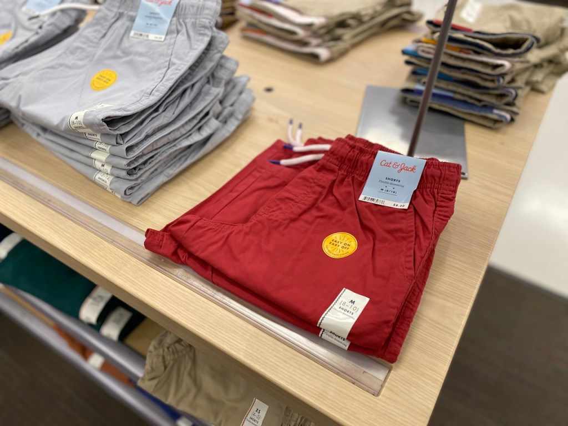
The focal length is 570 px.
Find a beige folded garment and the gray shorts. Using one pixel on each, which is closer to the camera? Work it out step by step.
Beige folded garment: at (335, 45), depth ~ 108.8 cm
Gray shorts: at (150, 157), depth ~ 76.6 cm
Depths: 76.6 < 108.8
Closer to the camera: gray shorts
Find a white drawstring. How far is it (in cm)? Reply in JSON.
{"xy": [64, 8], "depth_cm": 93.4}
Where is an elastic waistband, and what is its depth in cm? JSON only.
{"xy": [367, 152], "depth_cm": 72.3}
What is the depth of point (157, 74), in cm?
77.0
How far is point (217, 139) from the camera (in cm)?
84.3
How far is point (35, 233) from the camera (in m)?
0.741
